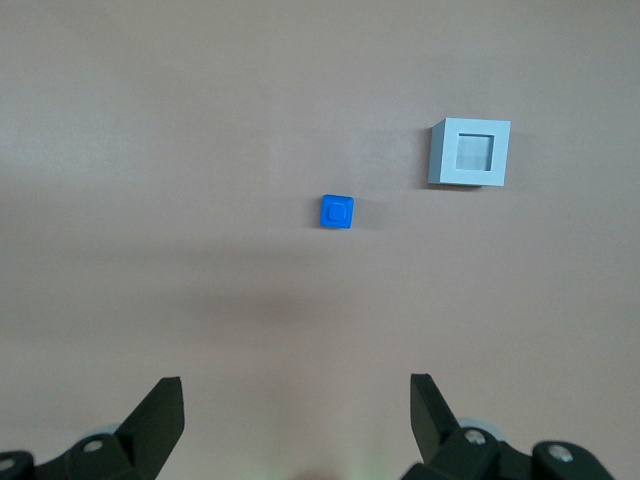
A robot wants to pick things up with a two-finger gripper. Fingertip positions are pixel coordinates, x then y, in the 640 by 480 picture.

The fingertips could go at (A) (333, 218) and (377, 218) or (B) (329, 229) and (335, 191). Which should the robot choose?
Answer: B

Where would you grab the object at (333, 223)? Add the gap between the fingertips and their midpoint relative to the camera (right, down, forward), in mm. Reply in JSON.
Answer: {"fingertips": [[315, 209], [359, 213]], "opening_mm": 67, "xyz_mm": [19, -44, 587]}

